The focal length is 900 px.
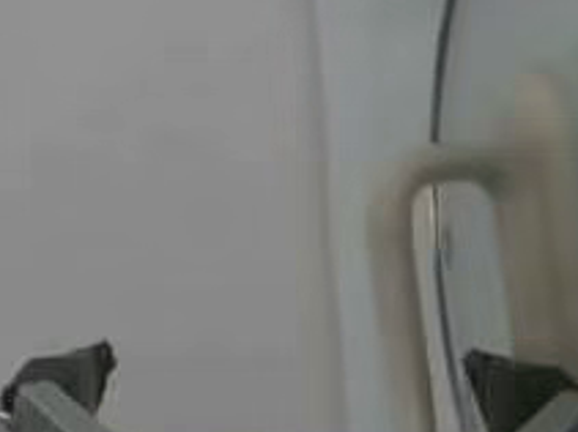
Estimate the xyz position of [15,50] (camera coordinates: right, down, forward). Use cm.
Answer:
(-16.1, -9.7, 51.7)

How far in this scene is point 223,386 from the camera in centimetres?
56.9

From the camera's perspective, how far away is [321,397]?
583mm

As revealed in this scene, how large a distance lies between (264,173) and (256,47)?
0.077 meters

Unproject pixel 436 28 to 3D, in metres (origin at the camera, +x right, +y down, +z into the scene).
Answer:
(0.057, -0.073, 0.346)

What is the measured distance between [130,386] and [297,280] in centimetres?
12.1

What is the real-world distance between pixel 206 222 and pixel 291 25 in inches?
5.16

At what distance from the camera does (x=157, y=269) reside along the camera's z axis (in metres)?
0.551

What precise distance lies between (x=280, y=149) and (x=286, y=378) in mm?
145

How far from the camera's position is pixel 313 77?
54.6 cm

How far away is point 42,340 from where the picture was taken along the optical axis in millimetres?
543

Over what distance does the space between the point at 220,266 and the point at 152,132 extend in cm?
9.2

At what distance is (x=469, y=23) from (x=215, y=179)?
0.857ft

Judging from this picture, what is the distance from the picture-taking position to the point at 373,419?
0.514m

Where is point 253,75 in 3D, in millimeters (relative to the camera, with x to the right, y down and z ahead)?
(-22, -86, 546)

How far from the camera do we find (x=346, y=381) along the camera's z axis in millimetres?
563

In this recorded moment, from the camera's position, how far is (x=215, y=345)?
0.564 meters

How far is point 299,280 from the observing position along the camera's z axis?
0.569 metres
